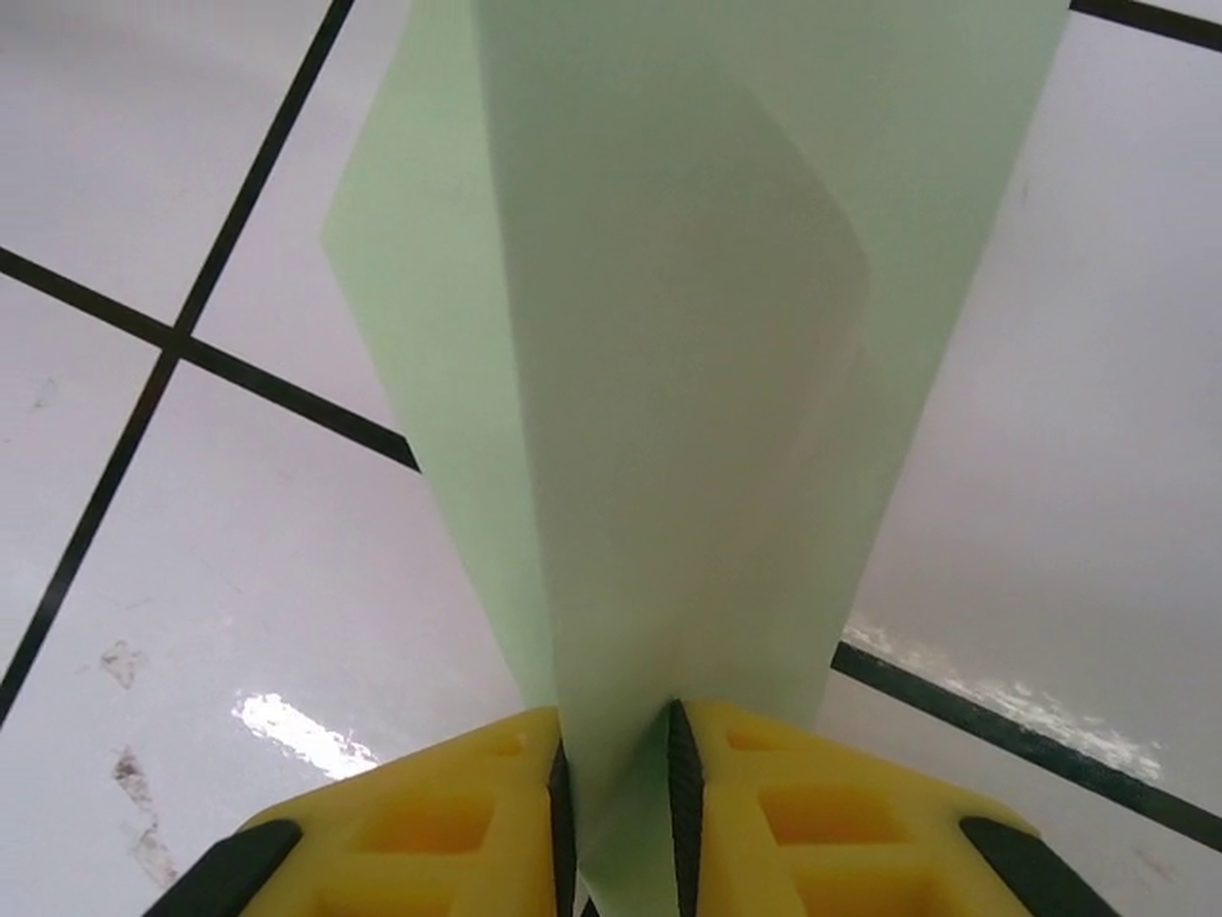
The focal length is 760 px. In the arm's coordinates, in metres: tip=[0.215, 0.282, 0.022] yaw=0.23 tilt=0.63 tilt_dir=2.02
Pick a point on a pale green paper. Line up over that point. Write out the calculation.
Pale green paper: at (655, 247)
Going straight down, the gripper lands at: (639, 727)
Error right in the image ≈ 0.005 m
Error up in the image ≈ 0.069 m
Image right, in the arm's axes = (cos(yaw), sin(yaw)) = (cos(0.23), sin(0.23)) = (0.974, 0.228)
Image up, in the arm's axes = (-sin(yaw), cos(yaw)) = (-0.228, 0.974)
Move = error right · image right + error up · image up = 0.005 · (0.974, 0.228) + 0.069 · (-0.228, 0.974) = (-0.011, 0.068) m
Target = tip + move = (0.215, 0.282) + (-0.011, 0.068) = (0.204, 0.350) m
Distance to move = √((-0.011)² + 0.068²) = 0.069 m
Lined up already (within 0.02 m)? 0.069 ≥ 0.02, so no
